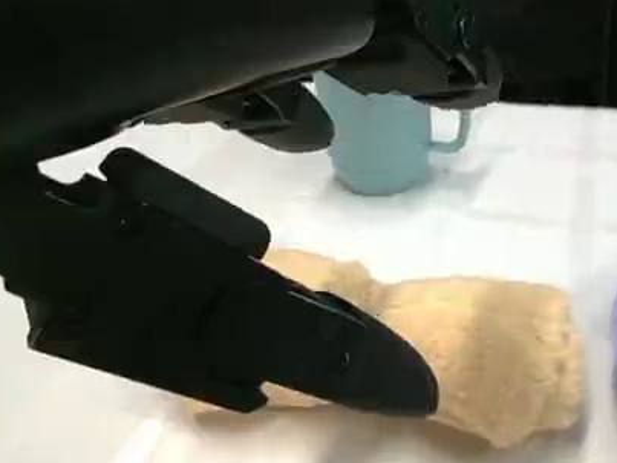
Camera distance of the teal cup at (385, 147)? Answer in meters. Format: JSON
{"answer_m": 0.394}
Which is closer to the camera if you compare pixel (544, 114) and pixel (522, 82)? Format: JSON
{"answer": "pixel (544, 114)"}
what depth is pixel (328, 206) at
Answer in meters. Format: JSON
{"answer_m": 0.425}
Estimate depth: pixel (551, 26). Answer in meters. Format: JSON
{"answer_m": 0.806}
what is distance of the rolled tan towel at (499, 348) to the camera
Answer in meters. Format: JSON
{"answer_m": 0.222}
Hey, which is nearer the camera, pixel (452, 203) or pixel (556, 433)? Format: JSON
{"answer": "pixel (556, 433)"}
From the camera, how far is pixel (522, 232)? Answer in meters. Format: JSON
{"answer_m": 0.358}
